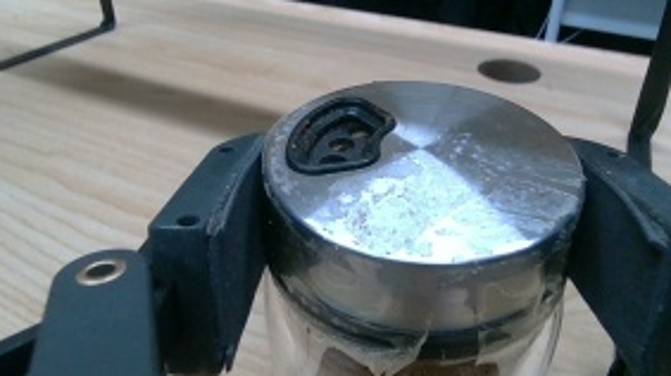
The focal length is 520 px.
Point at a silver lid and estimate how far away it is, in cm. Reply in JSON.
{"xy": [367, 241], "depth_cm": 6.9}
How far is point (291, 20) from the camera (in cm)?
50.9
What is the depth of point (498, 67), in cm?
41.6
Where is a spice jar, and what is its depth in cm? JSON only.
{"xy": [381, 320], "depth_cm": 7.1}
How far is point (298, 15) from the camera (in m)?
0.524
